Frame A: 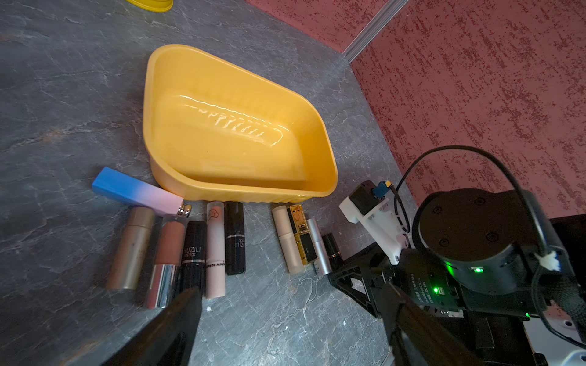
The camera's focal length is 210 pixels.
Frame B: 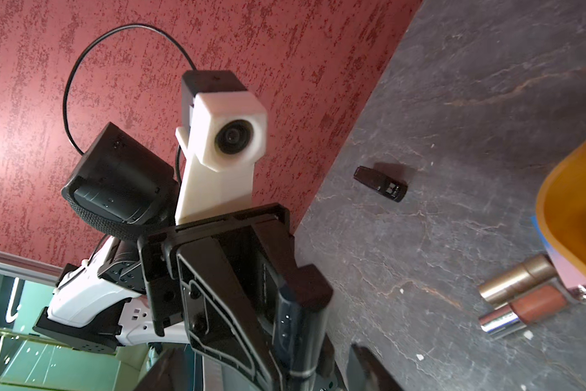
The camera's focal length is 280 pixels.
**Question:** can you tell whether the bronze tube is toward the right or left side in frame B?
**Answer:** Right

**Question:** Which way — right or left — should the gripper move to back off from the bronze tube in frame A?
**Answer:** Right

